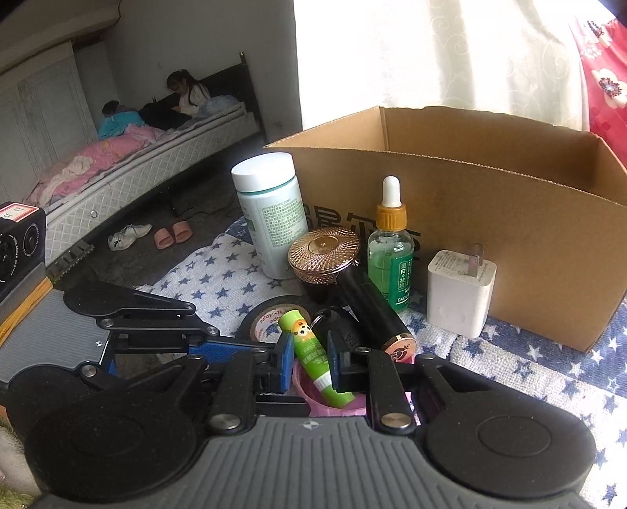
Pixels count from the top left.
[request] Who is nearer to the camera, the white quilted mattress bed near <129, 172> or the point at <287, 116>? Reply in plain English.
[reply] Out of the white quilted mattress bed near <129, 172> and the point at <287, 116>, closest to the camera is the white quilted mattress bed near <129, 172>.
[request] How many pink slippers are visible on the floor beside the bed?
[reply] Two slippers.
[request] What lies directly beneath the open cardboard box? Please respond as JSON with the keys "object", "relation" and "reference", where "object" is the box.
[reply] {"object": "cardboard box", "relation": "on", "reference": "star-patterned cloth"}
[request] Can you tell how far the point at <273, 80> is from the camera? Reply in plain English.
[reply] Seen from the camera, the point at <273, 80> lies at a depth of 1.8 m.
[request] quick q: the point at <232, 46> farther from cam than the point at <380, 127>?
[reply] Yes.
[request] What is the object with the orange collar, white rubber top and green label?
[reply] It is a dropper bottle.
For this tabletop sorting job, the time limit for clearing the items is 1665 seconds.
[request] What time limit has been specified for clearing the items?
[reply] 1665 seconds.
